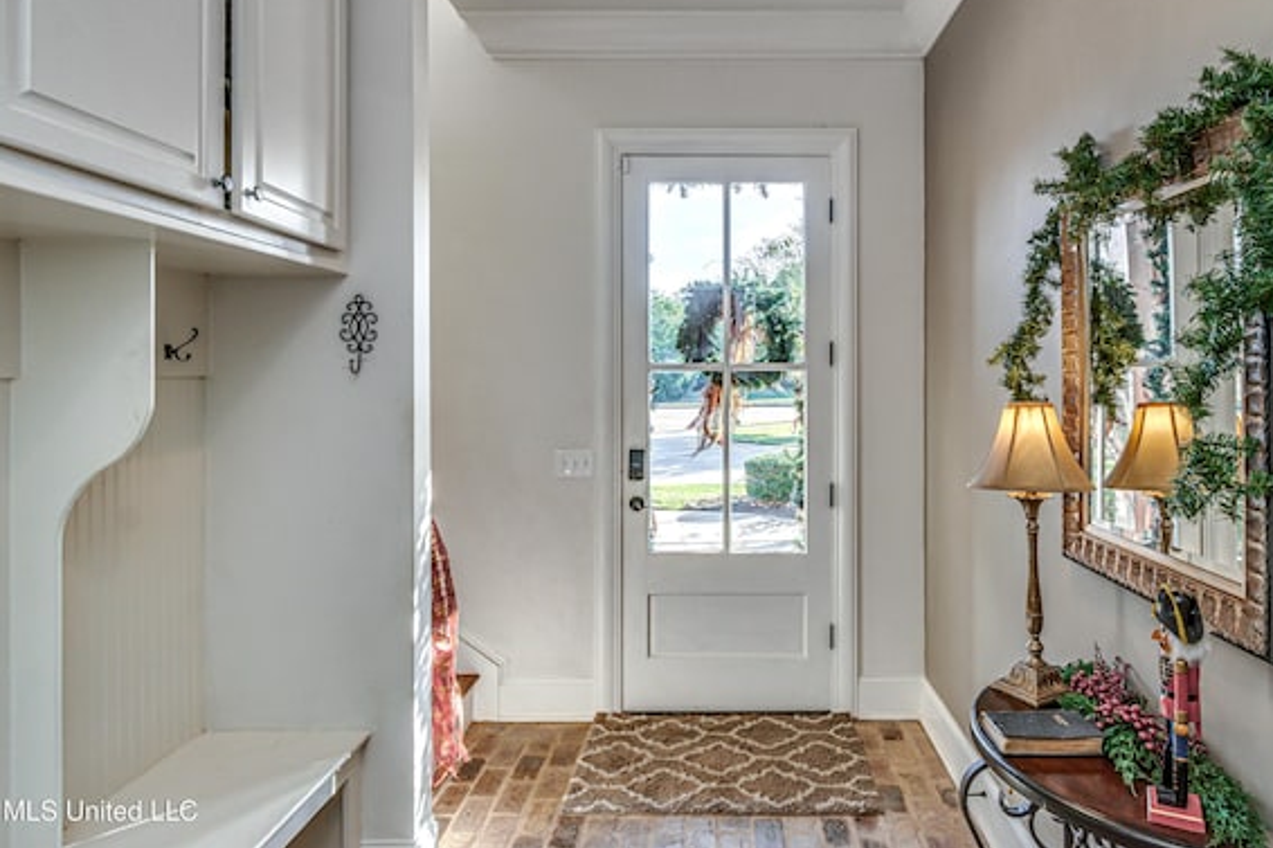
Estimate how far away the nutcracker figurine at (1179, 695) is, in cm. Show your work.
Edges: (1173, 589), (1176, 830)
Physical size ~ 35.0 cm
Size in the image = sqrt((1176 - 1173)**2 + (830 - 589)**2) = 241 px
Focal length ~ 830 px
Distance = focal length * physical size / size in the image = 830 * 35.0 / 241 = 120.5 cm
